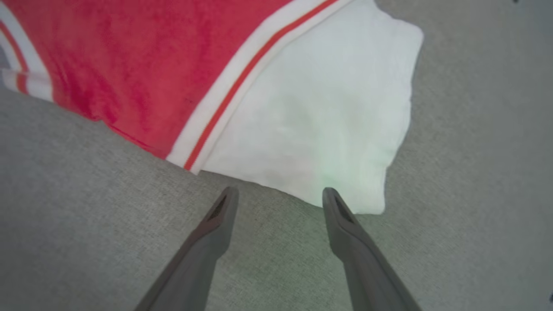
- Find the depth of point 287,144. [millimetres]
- around 119 mm
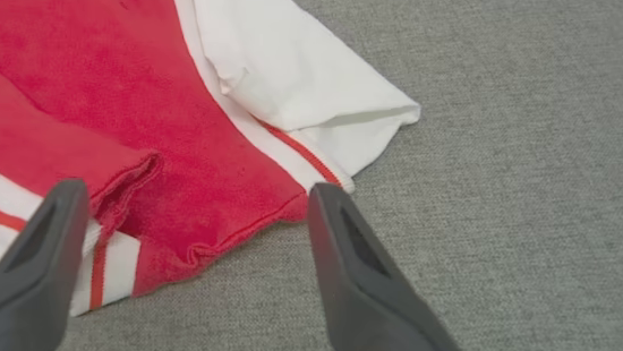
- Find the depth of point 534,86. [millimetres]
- around 235 mm
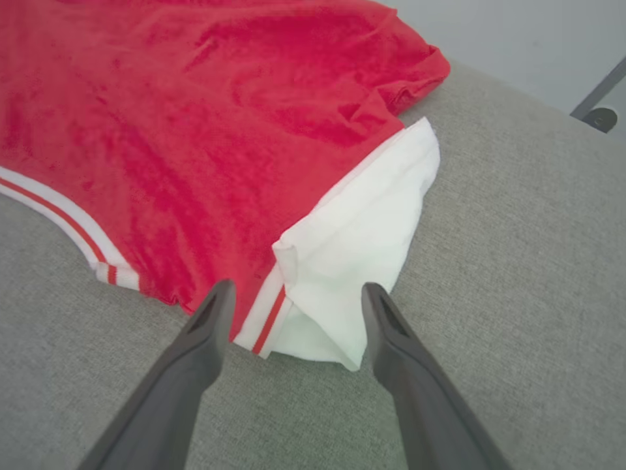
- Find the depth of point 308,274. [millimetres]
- around 158 mm
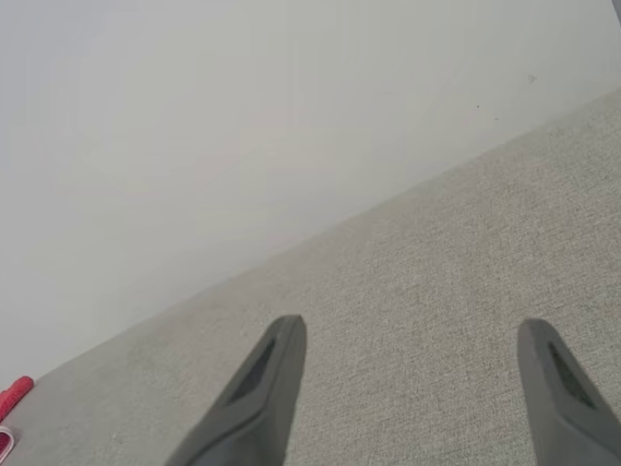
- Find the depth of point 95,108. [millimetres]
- around 691 mm
